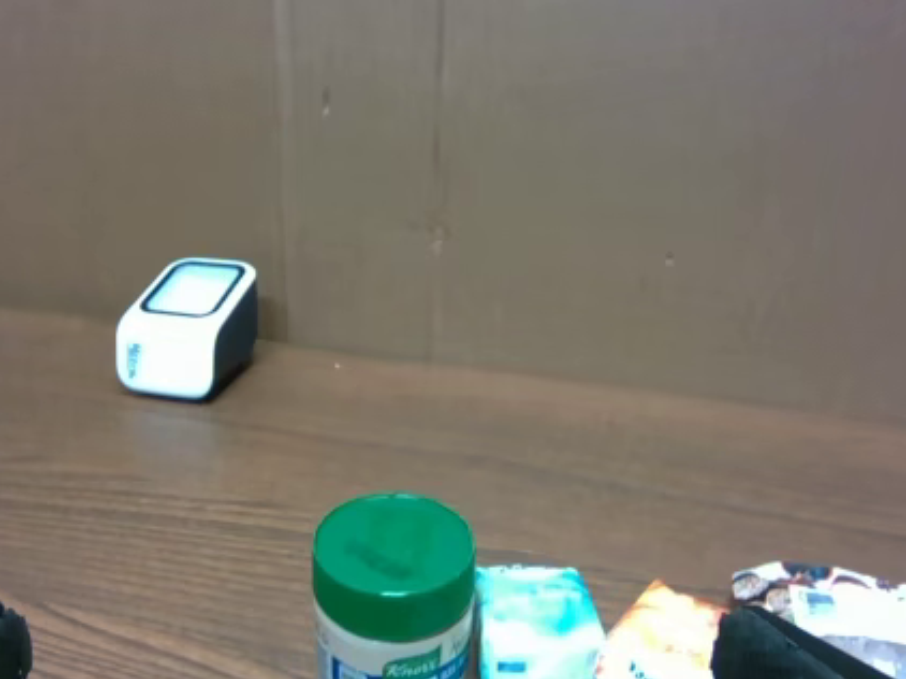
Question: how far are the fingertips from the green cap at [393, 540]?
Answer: 18.3 cm

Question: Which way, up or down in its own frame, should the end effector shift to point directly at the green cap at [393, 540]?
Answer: down

